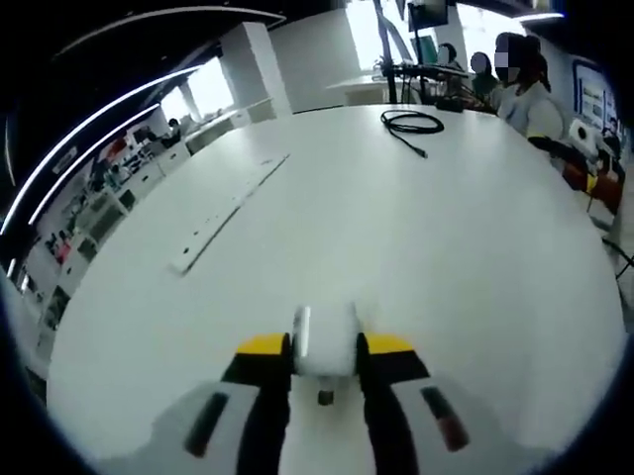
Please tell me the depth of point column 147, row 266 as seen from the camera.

26.0 cm

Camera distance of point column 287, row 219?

25.1 cm

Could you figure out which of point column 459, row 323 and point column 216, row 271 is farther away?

Point column 216, row 271

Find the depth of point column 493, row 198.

19.6 cm

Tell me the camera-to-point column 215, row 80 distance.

345.7 cm

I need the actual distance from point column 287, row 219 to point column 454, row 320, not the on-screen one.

20.7 cm

